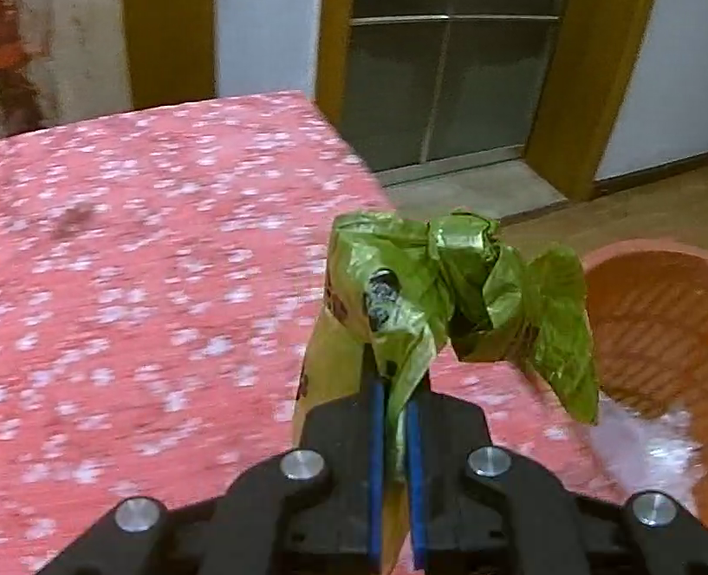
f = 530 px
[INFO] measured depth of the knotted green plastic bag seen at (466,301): 0.112 metres
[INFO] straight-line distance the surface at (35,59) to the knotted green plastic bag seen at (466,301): 0.562 metres
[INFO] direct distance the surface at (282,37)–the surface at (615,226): 1.295 metres
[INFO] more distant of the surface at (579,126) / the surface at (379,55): The surface at (579,126)
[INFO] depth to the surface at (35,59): 0.461 metres
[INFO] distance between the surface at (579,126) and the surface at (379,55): 0.713 metres
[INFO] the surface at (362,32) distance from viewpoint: 1.264 metres
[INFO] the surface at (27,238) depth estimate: 0.316 metres
